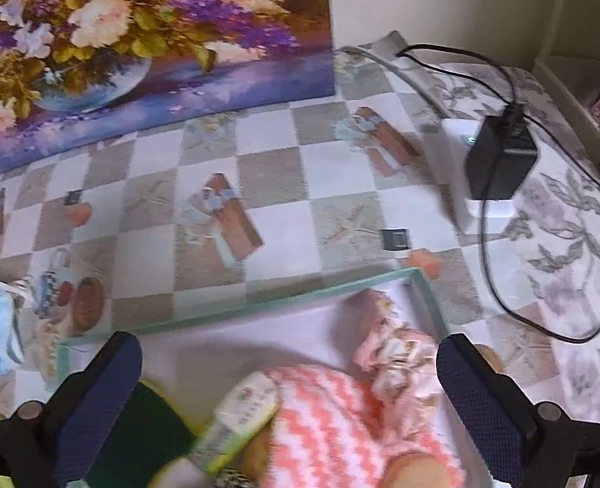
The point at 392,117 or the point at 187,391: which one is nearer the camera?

The point at 187,391

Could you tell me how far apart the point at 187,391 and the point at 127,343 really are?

Approx. 18 cm

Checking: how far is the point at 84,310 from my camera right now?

Approx. 28 cm

